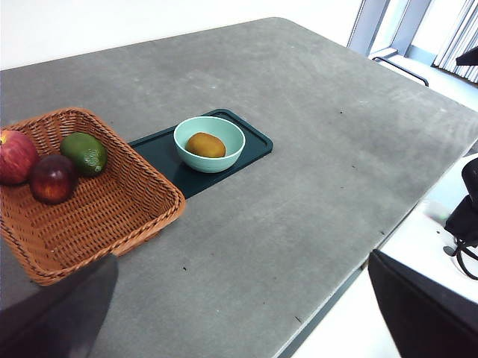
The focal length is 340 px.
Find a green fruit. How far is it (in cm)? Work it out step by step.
Position in the image: (85, 151)
Edge pixels: (69, 134), (101, 170)
Size in pixels = √((101 − 69)² + (170 − 134)²) = 48 px
Physical size ≈ 7.3 cm
Distance from the camera = focal length × physical size ÷ size in pixels = 340 × 7.3 ÷ 48 = 51.7 cm
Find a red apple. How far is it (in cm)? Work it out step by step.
Position in the image: (19, 156)
Edge pixels: (19, 132), (19, 183)
Size in pixels = 183 − 132 = 51 px
Physical size ≈ 7.1 cm
Distance from the camera = focal length × physical size ÷ size in pixels = 340 × 7.1 ÷ 51 = 47.3 cm
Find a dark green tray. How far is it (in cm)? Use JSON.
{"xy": [157, 148], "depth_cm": 61.7}
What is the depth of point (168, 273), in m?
0.441
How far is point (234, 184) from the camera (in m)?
0.581
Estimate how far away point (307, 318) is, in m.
0.427
